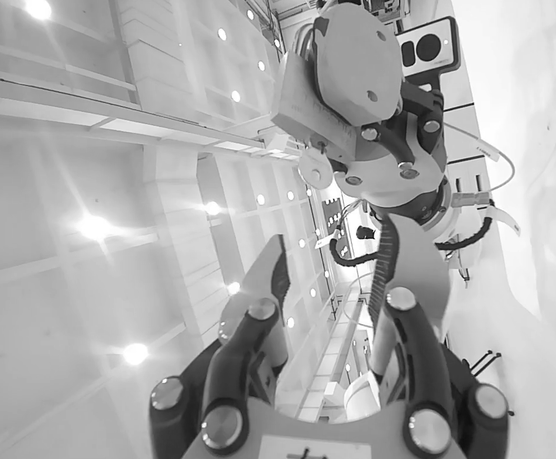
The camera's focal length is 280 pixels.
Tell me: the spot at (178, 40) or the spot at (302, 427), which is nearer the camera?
I'd say the spot at (302, 427).
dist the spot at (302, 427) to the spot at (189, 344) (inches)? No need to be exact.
My estimate is 176 in.
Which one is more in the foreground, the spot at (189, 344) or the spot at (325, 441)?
The spot at (325, 441) is in front.
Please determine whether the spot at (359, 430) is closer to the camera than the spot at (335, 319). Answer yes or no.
yes
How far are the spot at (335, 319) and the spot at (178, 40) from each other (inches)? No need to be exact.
I'd say 253 in.
